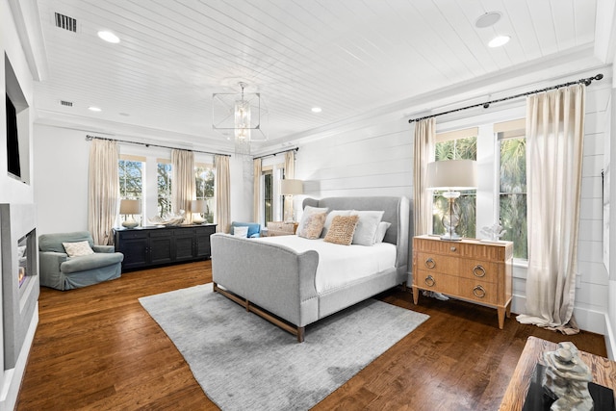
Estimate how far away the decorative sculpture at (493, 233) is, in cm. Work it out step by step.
Opposite edges: (479, 236), (506, 230)
True size: about 30.8 cm
Size in the image = sqrt((506 - 479)^2 + (236 - 230)^2) = 28 px
Focal length: about 280 px
Depth = focal length * true size / size in the image = 280 * 30.8 / 28 = 308.0 cm
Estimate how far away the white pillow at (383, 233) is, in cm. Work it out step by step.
Opposite edges: (386, 221), (375, 243)
True size: about 33.2 cm
Size in the image = sqrt((386 - 375)^2 + (243 - 221)^2) = 25 px
Depth = focal length * true size / size in the image = 280 * 33.2 / 25 = 371.8 cm
